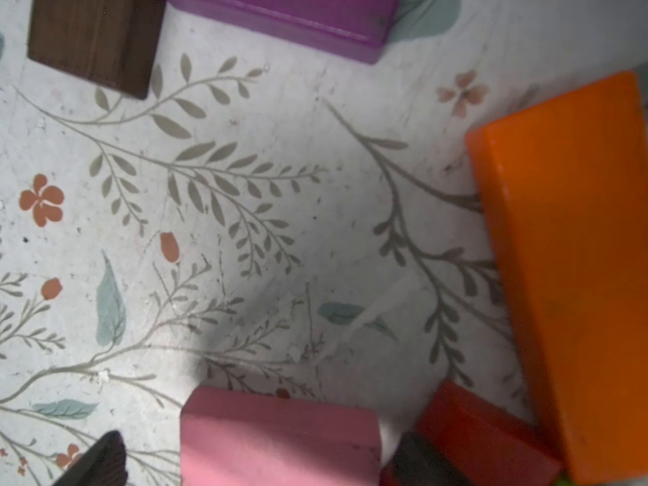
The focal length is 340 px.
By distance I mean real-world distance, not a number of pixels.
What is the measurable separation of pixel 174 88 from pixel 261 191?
39 mm

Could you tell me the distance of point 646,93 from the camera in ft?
0.323

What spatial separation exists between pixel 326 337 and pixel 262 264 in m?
0.029

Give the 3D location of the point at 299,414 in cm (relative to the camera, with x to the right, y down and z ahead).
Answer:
(-0.8, 5.0, 10.4)

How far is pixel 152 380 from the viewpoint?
0.365 ft

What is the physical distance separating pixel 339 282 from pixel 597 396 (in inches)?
2.61

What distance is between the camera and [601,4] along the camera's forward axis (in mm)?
95

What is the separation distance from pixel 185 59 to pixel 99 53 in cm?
2.3

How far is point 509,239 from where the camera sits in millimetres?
92

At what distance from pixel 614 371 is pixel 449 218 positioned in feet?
0.163

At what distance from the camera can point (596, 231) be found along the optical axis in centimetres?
8.9

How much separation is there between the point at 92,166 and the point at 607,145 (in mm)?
136

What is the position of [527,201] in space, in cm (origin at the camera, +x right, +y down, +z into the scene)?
(4.5, -0.9, 8.8)

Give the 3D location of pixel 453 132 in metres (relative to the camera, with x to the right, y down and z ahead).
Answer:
(0.033, -0.027, 0.099)

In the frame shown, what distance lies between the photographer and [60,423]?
11.5 centimetres

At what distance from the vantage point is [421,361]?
0.356 ft

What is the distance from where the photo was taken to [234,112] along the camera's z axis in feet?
0.323

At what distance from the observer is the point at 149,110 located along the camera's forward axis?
9.8cm
